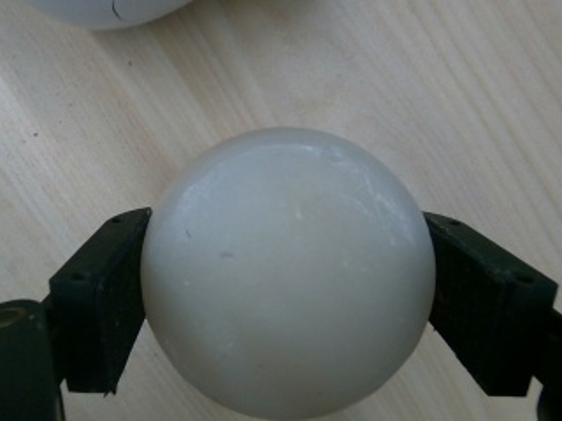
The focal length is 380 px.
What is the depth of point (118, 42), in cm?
13.9
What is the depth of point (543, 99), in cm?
15.4
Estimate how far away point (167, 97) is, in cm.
14.2
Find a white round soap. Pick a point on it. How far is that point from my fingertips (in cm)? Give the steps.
Where the fingertips would meet: pixel (277, 232), depth ≈ 11.2 cm
White round soap: pixel (287, 258), depth ≈ 7.4 cm
Forward = object depth - fingertip depth = 7.4 - 11.2 = -3.8 cm
Right of the fingertips ≈ -0.1 cm
Down from the fingertips ≈ 0.3 cm
Total distance = √(forward² + right² + down²) = √((-3.8)² + (-0.1)² + 0.3²) = 3.8 cm
